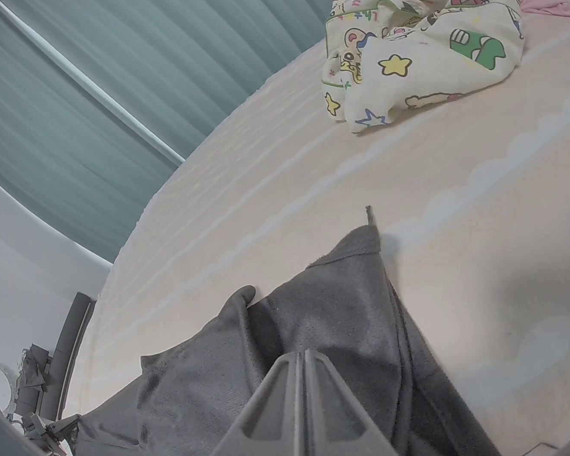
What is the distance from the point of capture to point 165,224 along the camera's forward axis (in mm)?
516

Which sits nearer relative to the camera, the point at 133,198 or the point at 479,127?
the point at 479,127

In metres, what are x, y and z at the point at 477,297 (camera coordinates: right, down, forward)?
(0.076, 0.027, 0.067)

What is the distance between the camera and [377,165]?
0.15 meters

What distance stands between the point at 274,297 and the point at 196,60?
1.53 meters

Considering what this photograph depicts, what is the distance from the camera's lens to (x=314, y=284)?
0.11m

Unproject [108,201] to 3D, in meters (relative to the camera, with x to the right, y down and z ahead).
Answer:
(-1.517, -0.244, 1.629)

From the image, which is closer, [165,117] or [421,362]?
[421,362]

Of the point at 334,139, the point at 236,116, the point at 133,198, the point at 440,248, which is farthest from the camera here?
the point at 133,198

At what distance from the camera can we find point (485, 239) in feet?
0.25

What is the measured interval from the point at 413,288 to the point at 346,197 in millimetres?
79

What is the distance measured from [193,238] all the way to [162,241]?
0.615ft

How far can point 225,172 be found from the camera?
15.51 inches

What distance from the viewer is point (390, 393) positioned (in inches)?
2.51

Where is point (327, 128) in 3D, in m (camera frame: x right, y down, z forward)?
(0.045, -0.109, 0.229)

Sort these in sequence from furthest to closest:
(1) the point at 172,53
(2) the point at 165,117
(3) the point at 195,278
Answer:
(2) the point at 165,117, (1) the point at 172,53, (3) the point at 195,278

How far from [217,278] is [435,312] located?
0.18 meters

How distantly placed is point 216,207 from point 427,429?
0.32m

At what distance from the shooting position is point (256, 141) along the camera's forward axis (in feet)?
1.24

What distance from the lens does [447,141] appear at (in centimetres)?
11.5

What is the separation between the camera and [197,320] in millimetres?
185

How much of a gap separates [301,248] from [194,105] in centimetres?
151.1

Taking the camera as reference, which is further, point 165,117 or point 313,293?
point 165,117
